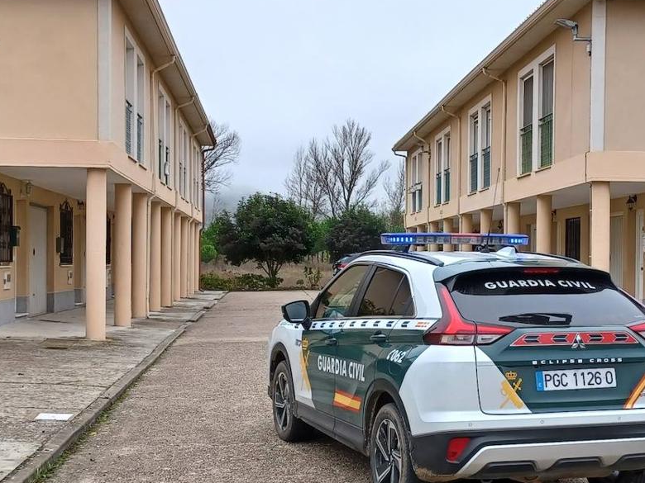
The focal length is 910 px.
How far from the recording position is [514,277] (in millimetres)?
5391

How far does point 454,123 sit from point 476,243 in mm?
20843

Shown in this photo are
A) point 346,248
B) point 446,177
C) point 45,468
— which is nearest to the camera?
point 45,468

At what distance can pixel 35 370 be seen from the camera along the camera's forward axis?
11776 mm

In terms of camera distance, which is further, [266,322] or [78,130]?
[266,322]

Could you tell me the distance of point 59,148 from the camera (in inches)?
618

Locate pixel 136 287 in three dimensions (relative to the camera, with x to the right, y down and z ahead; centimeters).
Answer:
(-438, 110, 2183)

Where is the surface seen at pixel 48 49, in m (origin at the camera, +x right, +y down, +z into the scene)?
(-4.59, -3.22, 15.76)

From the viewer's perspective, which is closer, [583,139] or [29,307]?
[583,139]

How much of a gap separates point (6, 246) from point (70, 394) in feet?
30.7

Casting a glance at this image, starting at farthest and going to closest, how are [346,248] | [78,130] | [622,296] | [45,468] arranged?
[346,248]
[78,130]
[45,468]
[622,296]

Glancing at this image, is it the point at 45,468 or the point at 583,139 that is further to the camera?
the point at 583,139

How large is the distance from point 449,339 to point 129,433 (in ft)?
13.6

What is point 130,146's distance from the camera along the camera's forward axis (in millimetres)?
18455

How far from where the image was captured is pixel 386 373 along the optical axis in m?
5.45

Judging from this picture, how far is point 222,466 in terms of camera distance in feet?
22.3

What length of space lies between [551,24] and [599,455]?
47.2 feet

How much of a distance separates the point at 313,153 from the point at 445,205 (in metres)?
45.1

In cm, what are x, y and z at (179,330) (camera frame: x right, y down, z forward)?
(-294, 184, 1890)

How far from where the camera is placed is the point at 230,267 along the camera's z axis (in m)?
51.5

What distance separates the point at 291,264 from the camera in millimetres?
52505

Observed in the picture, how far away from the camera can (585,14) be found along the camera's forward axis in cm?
1698

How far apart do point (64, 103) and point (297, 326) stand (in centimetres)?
971
